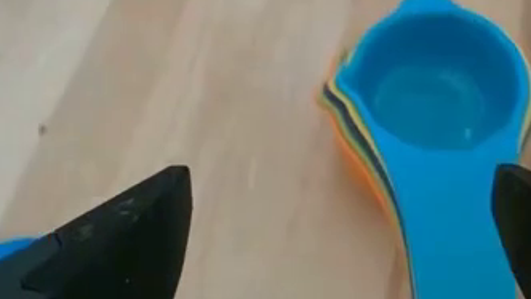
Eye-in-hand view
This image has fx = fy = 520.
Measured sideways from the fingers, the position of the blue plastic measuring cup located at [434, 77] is 4.6 cm to the right.
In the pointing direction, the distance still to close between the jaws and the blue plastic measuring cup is 11.1 cm.
